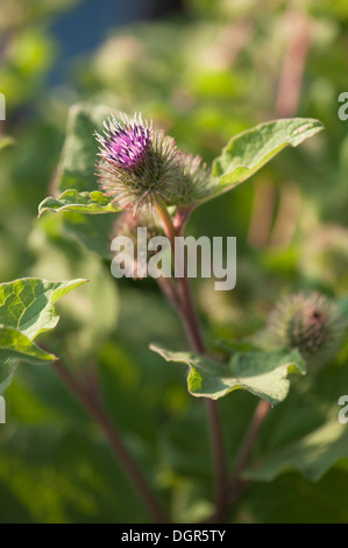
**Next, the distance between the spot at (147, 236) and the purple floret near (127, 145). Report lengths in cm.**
2.9

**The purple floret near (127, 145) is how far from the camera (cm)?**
23.5

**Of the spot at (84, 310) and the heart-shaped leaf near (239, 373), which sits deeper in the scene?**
spot at (84, 310)

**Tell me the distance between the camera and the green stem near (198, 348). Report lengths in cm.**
26.4

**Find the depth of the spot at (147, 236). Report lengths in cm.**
25.5

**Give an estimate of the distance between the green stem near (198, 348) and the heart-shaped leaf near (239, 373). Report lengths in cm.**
1.9

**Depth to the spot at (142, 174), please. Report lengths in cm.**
23.5

